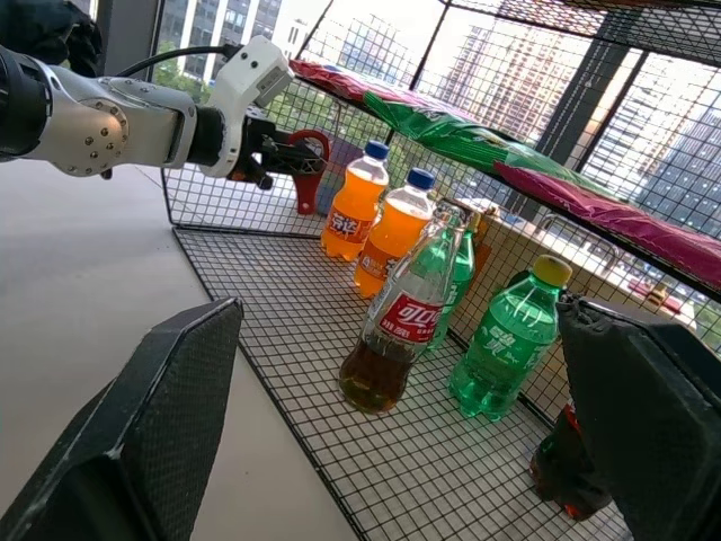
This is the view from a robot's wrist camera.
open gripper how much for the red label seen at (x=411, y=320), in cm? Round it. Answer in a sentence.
The real width of the red label seen at (x=411, y=320) is roughly 4 cm.

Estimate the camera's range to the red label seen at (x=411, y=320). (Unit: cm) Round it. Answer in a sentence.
The red label seen at (x=411, y=320) lies at roughly 34 cm from the camera.

